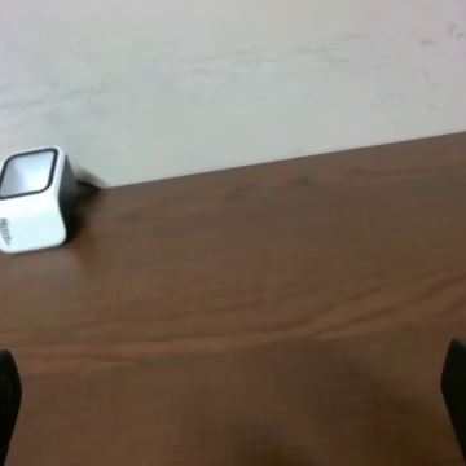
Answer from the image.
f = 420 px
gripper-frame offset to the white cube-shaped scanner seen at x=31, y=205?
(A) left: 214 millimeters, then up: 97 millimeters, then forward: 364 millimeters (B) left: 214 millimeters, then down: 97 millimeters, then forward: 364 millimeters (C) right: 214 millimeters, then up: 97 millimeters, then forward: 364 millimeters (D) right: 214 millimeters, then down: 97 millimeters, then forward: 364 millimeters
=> B
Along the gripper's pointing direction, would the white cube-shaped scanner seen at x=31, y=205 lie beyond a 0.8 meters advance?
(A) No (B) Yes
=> A
